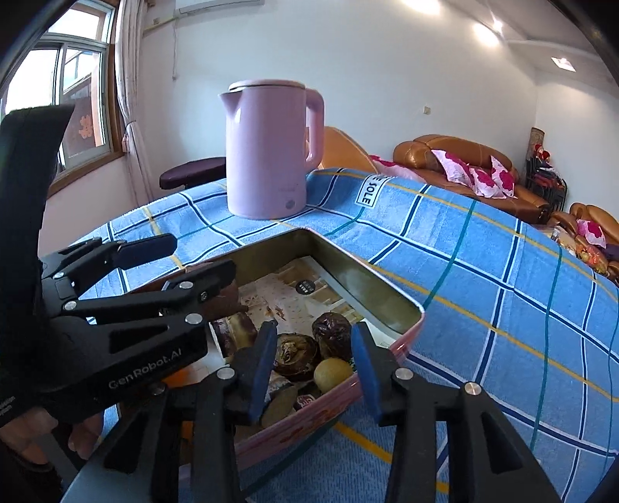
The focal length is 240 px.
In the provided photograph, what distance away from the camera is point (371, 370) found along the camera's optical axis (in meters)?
0.078

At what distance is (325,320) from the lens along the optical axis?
6.16 inches

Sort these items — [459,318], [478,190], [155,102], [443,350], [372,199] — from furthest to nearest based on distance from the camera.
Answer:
[478,190] → [155,102] → [372,199] → [459,318] → [443,350]

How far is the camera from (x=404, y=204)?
1.042 feet

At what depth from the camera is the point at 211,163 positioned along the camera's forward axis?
161.0 cm

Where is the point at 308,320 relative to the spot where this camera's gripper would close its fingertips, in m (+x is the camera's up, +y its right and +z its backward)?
(-0.009, -0.004, -0.068)

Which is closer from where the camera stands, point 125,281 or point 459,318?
point 459,318

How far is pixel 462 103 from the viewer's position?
1888 millimetres

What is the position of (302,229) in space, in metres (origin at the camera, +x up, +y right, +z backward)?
(0.036, -0.010, -0.233)

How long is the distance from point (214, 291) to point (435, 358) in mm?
170

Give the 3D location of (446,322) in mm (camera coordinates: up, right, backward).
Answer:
(-52, 125, -192)

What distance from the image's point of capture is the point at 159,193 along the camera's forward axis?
172.5 centimetres

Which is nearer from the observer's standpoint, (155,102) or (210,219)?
(210,219)

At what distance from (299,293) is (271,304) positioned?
28 mm

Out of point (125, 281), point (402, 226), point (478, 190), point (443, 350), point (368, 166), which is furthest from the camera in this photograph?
point (478, 190)

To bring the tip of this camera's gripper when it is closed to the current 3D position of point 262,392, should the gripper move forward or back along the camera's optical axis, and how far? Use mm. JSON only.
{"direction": "back", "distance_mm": 52}

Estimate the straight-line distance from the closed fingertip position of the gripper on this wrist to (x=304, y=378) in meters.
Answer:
0.041

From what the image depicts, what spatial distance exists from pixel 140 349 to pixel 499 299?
1.024 ft

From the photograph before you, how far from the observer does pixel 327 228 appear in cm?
32.9

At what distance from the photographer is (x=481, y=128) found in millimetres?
2087

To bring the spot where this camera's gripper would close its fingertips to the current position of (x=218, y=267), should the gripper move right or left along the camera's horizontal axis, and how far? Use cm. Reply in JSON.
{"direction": "left", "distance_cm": 5.8}

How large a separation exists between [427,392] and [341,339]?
88 mm

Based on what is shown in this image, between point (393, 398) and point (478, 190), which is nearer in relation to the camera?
point (393, 398)

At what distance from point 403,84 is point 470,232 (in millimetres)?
2442

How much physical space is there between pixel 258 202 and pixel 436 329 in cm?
29.1

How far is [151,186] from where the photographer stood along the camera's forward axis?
1602 mm

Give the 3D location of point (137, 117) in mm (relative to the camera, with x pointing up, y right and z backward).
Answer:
(1286, -1504, -1313)
